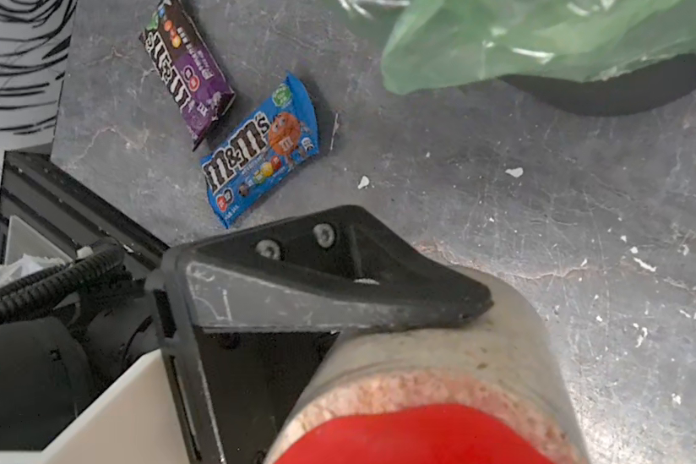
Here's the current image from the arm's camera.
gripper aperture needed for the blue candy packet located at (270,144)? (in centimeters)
5.8cm.
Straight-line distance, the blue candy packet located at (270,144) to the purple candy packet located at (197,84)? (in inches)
3.5in.
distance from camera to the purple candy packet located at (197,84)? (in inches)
18.5in.
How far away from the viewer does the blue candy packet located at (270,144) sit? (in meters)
0.444m.
